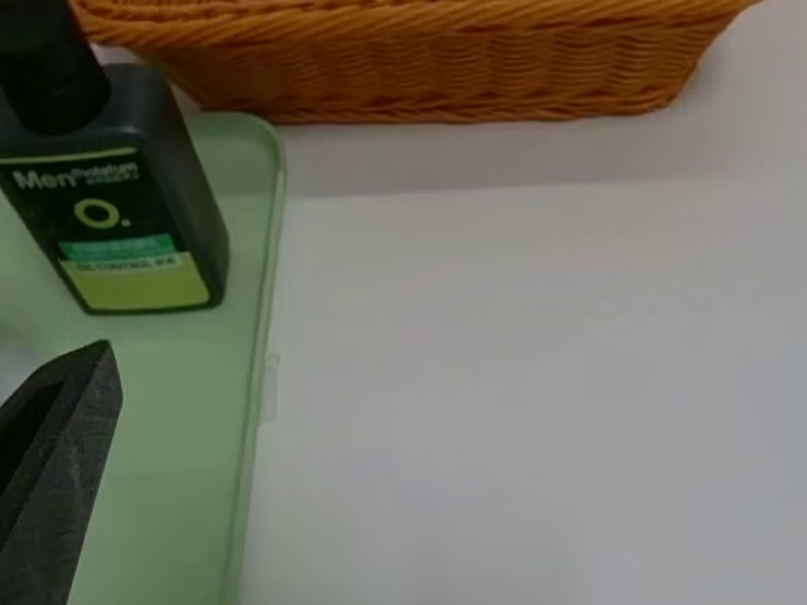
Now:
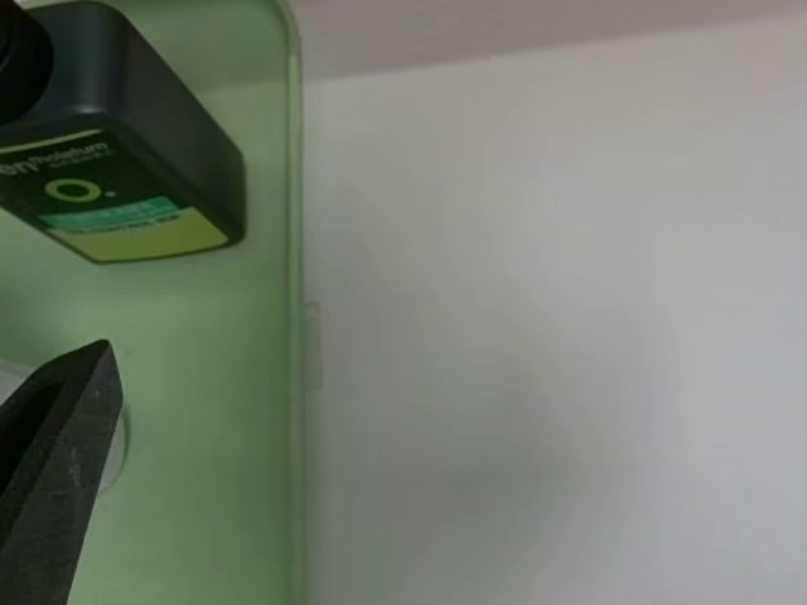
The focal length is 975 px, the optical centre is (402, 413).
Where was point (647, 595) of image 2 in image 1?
[547, 599]
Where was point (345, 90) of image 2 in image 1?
[319, 208]
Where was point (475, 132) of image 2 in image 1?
[422, 241]
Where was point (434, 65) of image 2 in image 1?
[394, 193]
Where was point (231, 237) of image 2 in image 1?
[212, 298]
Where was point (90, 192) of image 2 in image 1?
[110, 217]
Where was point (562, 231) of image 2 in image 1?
[488, 315]
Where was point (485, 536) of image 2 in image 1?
[407, 546]
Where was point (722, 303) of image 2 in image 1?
[616, 373]
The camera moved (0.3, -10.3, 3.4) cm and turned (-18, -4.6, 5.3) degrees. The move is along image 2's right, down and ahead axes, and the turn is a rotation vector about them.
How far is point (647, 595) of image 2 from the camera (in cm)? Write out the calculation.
Same point in image 1: (547, 599)
Lens distortion: small
With the camera's turn undone = (547, 599) rotated by (18, 4.6, -5.3) degrees = (630, 273)
Shift in y = 273 - 595 = -322 px
Pixels from centre = 273 - 413 = -140 px
Depth = (focal length * move down - pixels from centre * move ahead) / shift = (975 * (-10.3) - (-140) * 3.4) / (-322) = (-10042.5 - (-476)) / (-322) = -9566.5 / (-322) = 29.7 cm
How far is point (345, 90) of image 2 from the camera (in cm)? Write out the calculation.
Same point in image 1: (319, 208)
Lens distortion: small
With the camera's turn undone = (319, 208) rotated by (18, 4.6, -5.3) degrees = (356, -138)
Shift in y = -138 - 90 = -228 px
Pixels from centre = -138 - 413 = -551 px
Depth = (focal length * move down - pixels from centre * move ahead) / shift = (975 * (-10.3) - (-551) * 3.4) / (-228) = (-10042.5 - (-1873.4)) / (-228) = -8169.1 / (-228) = 35.8 cm
